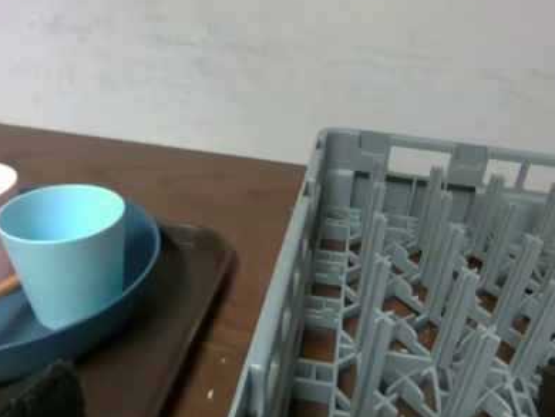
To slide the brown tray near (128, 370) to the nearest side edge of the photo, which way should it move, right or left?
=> left
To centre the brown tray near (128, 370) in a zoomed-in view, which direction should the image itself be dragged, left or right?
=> right
